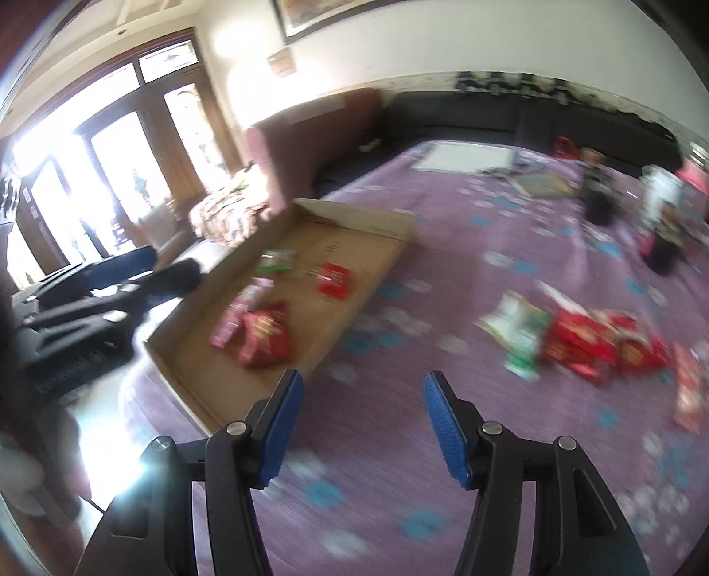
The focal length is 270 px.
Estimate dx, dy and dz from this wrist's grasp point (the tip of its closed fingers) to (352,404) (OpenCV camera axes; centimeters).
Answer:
(-0.8, 4.1, 7.5)

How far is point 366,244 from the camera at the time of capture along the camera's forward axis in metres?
0.340

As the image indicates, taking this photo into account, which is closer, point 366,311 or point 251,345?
point 251,345

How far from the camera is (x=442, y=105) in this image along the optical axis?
1169 mm

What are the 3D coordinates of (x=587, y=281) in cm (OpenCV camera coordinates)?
(24.5, -2.6, 22.0)

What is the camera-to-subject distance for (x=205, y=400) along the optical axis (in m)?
0.223

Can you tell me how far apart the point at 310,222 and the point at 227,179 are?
3.200 meters

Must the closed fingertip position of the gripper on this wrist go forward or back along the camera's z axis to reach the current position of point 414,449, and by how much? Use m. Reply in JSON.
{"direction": "forward", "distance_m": 0.039}

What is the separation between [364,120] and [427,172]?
132.4 centimetres

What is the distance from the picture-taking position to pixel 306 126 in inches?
46.47

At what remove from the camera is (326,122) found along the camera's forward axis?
125.3 cm

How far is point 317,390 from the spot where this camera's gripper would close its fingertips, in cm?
10.3

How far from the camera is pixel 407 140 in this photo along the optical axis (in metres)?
1.392

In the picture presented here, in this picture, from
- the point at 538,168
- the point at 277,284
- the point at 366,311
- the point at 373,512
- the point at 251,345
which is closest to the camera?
the point at 373,512

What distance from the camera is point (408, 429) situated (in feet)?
0.590

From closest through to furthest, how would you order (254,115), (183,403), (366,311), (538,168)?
(183,403), (366,311), (538,168), (254,115)

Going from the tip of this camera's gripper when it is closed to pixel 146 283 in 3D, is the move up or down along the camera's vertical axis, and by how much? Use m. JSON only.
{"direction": "up", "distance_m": 0.047}

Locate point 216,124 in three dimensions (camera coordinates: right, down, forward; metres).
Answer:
(-1.713, -2.130, 2.364)

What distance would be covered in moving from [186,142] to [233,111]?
65.2cm

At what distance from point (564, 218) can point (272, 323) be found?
1.348ft

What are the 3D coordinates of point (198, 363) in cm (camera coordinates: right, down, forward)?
(-17.8, 6.4, 25.6)

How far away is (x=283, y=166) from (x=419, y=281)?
4.024 ft

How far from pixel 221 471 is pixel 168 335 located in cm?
29.7

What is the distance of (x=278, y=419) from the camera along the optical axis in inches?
3.26

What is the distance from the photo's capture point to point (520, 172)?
0.416 meters

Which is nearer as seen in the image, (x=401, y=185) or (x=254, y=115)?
(x=401, y=185)

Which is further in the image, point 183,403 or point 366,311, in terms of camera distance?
point 366,311
